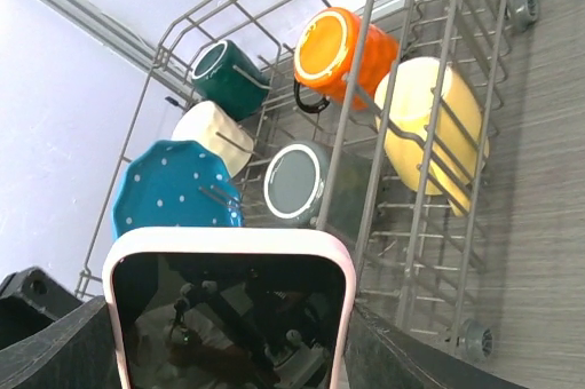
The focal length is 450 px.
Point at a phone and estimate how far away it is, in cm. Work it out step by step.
Position in the image: (229, 317)
Endpoints: (120, 374), (336, 380)
Size in the image = √((336 − 120)² + (380 − 374)²) = 216 px
True size ≈ 7.3 cm
Distance from the camera = focal length × true size ÷ size in the image = 450 × 7.3 ÷ 216 = 15.2 cm
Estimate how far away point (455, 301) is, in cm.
38.7
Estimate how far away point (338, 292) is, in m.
0.14
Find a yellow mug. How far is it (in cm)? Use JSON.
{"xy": [417, 73], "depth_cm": 33.6}
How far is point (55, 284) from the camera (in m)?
0.21
